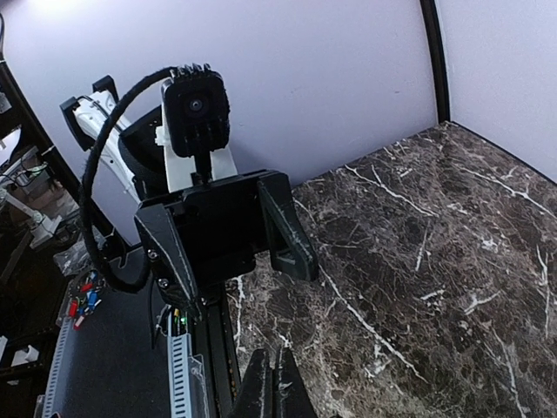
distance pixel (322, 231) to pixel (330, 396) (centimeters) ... 32.1
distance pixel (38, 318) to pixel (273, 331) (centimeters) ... 249.9
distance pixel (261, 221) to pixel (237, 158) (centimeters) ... 53.3
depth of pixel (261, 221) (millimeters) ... 209
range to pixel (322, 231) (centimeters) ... 58.4
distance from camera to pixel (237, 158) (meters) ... 0.720
